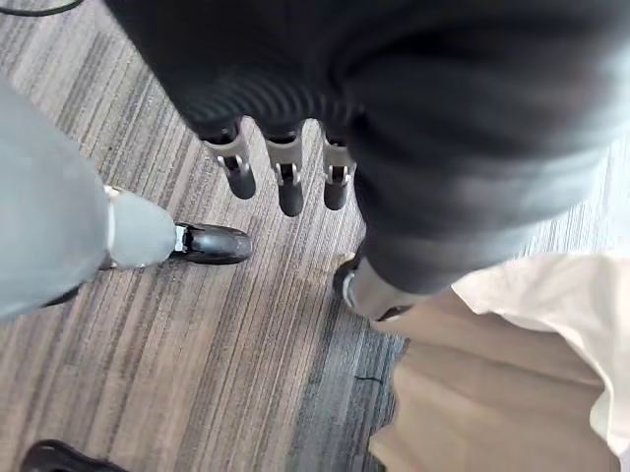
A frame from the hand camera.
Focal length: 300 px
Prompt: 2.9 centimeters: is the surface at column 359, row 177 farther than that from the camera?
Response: yes

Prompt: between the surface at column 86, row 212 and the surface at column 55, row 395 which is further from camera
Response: the surface at column 55, row 395

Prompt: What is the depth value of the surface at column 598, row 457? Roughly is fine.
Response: 23 centimeters

